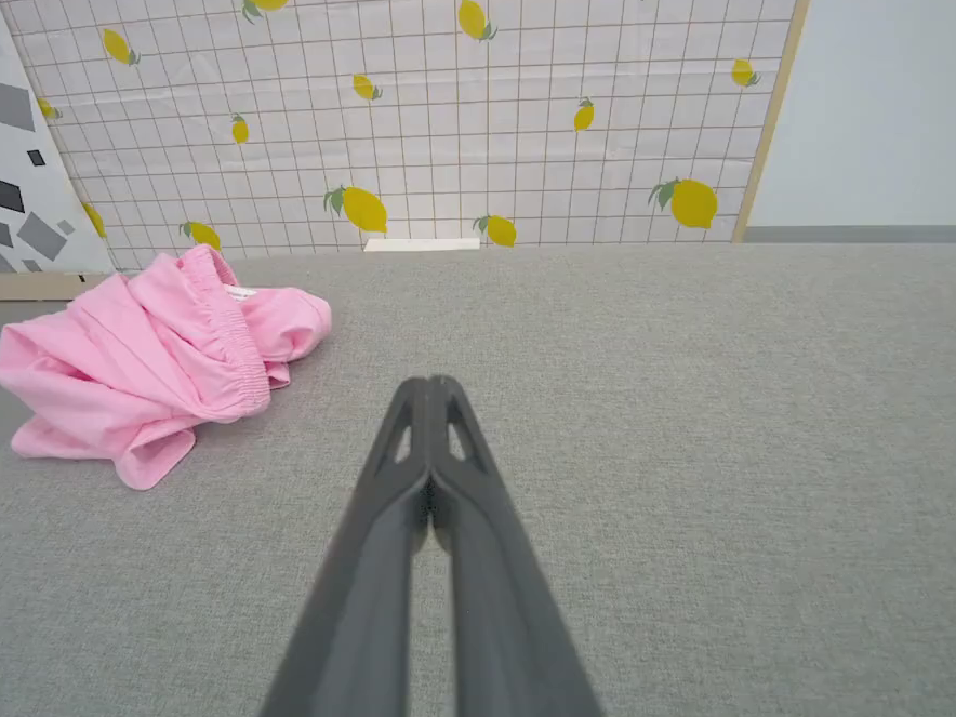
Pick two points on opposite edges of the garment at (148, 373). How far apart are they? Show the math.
Actual size: about 21.0 cm
Endpoints: (13, 437), (313, 296)
Apparent size = sqrt((313 - 13)^2 + (437 - 296)^2) = 331 px
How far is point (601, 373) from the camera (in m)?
0.324
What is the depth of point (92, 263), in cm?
115.6
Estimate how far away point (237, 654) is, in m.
0.220
